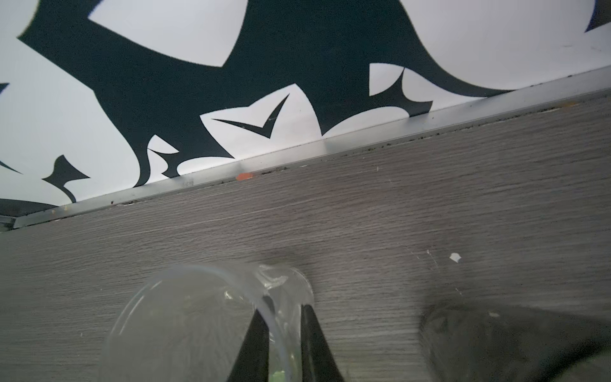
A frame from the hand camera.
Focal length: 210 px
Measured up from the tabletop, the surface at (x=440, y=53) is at 6.7 centimetres.
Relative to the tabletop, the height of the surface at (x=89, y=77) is 14.3 centimetres.
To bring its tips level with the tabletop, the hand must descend 11.9 centimetres.
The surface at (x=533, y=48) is 4.8 centimetres above the tabletop.
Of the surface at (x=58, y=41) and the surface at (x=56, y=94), the surface at (x=56, y=94) is lower.
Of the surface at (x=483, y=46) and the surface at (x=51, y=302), the surface at (x=483, y=46) is higher.
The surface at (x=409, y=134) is 0.0 centimetres above the tabletop.
